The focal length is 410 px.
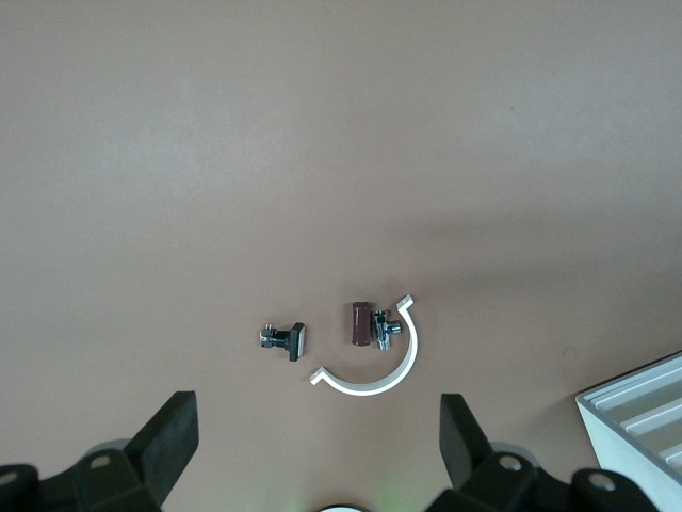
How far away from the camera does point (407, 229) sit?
606 millimetres

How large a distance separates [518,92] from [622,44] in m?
0.16

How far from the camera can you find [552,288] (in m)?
0.63

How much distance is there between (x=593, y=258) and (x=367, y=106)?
16.15 inches

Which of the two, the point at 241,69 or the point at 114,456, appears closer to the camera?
the point at 114,456

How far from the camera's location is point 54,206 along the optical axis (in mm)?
581

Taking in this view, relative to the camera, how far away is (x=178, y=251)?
1.969ft

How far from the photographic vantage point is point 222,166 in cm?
58.0

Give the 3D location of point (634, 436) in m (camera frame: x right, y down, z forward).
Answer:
(0.396, 0.240, 0.558)

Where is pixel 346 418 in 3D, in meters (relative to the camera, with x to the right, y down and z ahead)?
(0.004, 0.253, 0.660)

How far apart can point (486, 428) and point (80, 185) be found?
721mm

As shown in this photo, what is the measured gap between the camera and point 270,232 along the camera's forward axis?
599mm

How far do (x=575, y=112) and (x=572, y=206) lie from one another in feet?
0.44

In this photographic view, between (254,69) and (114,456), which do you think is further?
(254,69)

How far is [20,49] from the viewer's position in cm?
54.2

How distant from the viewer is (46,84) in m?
0.55

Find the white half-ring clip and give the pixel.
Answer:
[392, 379]

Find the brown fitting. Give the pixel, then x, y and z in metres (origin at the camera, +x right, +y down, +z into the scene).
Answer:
[363, 323], at (0.029, 0.093, 0.609)

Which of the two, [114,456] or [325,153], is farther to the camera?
[325,153]
